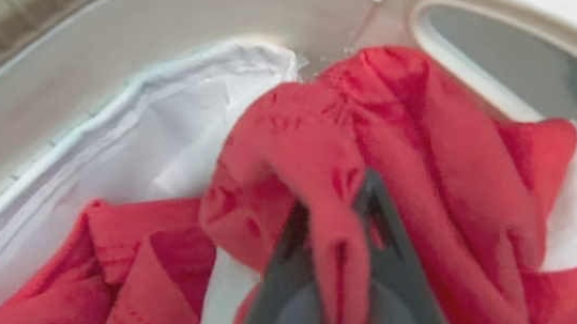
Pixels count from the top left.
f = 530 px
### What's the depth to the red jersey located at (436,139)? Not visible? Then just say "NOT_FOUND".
11.3 cm.

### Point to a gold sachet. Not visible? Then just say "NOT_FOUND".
NOT_FOUND

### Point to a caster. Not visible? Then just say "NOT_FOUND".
NOT_FOUND

